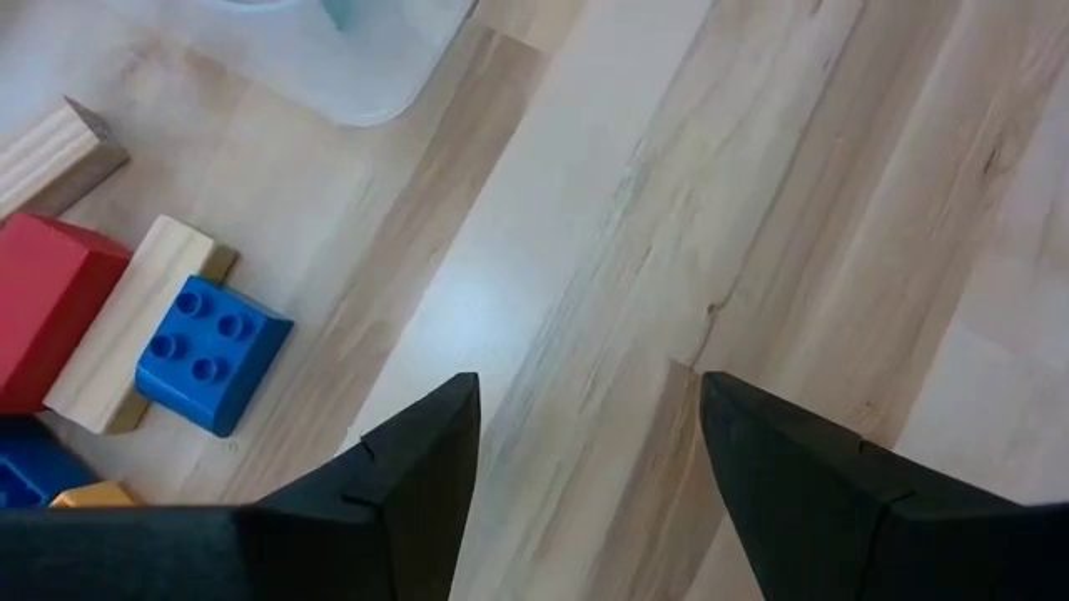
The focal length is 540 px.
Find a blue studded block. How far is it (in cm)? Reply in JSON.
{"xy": [217, 341], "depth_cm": 18.0}
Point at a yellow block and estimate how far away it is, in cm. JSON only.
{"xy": [94, 491], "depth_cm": 17.9}
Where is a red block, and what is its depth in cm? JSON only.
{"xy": [60, 261], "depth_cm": 17.3}
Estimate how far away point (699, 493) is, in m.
0.19
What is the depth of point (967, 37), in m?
0.21
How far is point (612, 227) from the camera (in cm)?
20.2
